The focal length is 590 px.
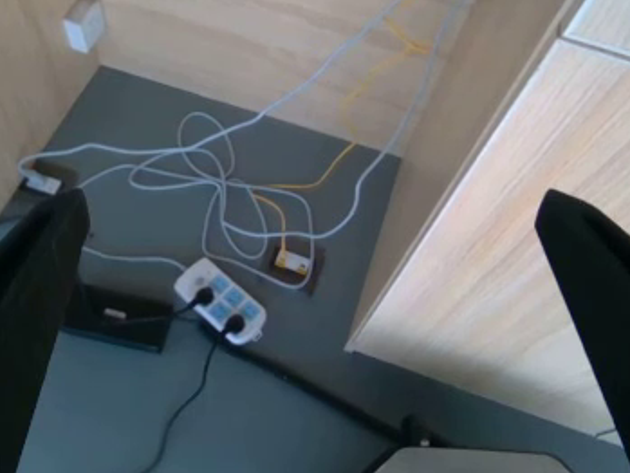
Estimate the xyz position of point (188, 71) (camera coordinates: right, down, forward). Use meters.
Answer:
(-0.254, -0.333, 1.185)

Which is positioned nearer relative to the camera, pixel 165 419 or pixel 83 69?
pixel 165 419

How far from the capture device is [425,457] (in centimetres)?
82.7

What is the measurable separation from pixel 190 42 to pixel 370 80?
350 millimetres

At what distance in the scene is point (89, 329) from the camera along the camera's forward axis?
3.203 ft

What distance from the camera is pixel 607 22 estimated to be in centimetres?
39.6

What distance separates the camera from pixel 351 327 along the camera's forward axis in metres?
1.051

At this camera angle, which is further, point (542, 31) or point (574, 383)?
point (574, 383)

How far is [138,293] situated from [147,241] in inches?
3.97

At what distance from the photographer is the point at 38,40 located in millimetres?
1000

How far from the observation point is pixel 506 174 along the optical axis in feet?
1.793

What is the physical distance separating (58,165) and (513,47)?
889 mm

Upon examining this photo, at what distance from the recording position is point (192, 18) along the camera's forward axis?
1072 millimetres

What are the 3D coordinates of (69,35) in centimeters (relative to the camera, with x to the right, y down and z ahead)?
(-45.4, -37.3, 107.2)

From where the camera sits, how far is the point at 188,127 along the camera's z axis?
1194 mm

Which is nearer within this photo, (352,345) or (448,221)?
(448,221)

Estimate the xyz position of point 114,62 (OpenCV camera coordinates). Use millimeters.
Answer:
(-418, -365, 1218)

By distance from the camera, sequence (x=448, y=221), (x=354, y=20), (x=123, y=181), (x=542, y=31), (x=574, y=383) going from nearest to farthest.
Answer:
(x=542, y=31), (x=448, y=221), (x=574, y=383), (x=354, y=20), (x=123, y=181)

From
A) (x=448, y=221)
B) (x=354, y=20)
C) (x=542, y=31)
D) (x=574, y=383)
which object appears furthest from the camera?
(x=354, y=20)

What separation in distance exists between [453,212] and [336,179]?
0.598m

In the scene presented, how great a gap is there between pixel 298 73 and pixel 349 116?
5.24 inches

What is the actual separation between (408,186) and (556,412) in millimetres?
456

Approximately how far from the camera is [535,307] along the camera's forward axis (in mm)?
735
